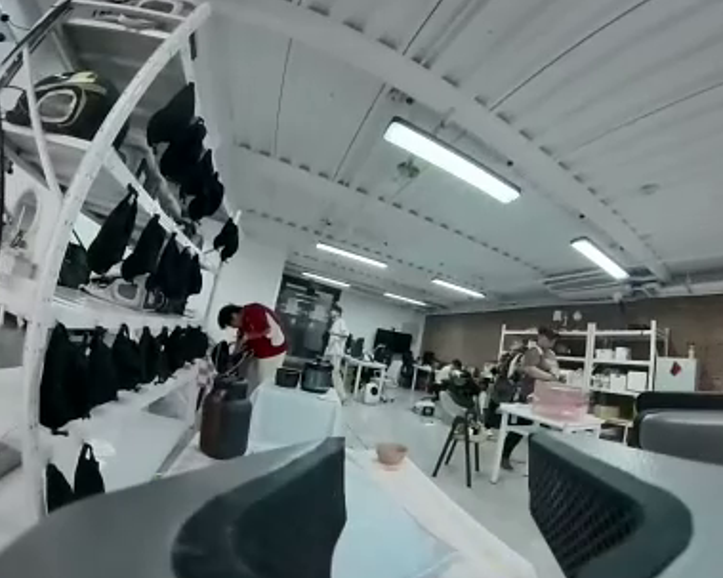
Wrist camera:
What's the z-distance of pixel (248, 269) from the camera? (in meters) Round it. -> It's roughly 5.64m from the lens.
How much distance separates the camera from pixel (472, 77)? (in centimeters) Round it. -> The depth is 152cm.
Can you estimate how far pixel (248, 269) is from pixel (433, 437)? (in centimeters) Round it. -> Roughly 445cm in a straight line.
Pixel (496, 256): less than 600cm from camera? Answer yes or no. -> Yes
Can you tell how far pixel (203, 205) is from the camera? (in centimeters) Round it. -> It's roughly 147cm from the lens.
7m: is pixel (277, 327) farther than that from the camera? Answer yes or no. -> No
